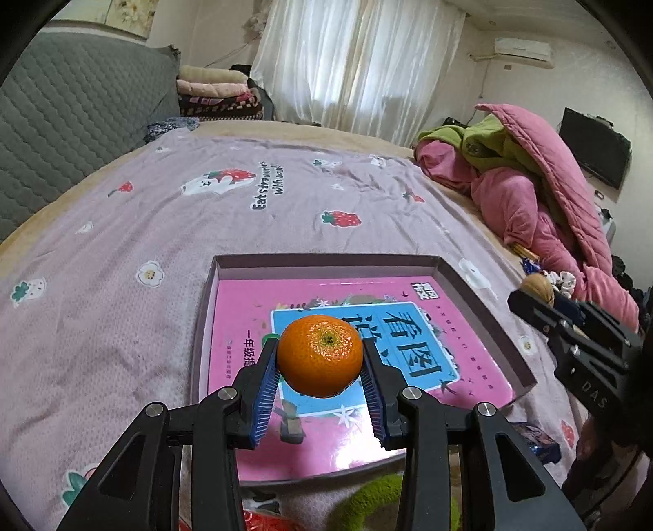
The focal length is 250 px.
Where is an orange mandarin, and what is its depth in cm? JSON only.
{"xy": [321, 354], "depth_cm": 9.6}
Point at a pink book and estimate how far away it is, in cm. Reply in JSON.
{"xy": [253, 310], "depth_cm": 24.6}
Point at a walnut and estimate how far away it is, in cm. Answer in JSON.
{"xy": [539, 287], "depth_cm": 12.8}
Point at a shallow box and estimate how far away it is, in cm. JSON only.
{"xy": [481, 305], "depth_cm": 26.4}
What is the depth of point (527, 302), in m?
0.129
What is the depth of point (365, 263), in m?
0.313
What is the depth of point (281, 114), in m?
2.131
